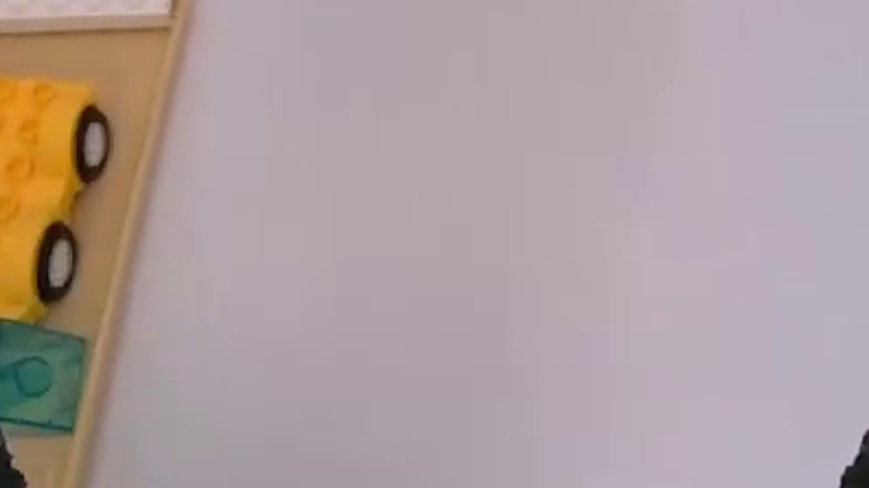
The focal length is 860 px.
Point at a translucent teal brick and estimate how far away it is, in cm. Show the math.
Position in the image: (16, 379)
Edges: (8, 429), (18, 323)
Apparent size = √((18 − 8)² + (429 − 323)²) = 106 px
Actual size ≈ 3.4 cm
Depth = focal length × actual size ÷ apparent size = 860 × 3.4 ÷ 106 = 27.6 cm
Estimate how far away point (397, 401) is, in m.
0.292
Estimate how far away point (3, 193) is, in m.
0.297
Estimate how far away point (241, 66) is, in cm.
35.6
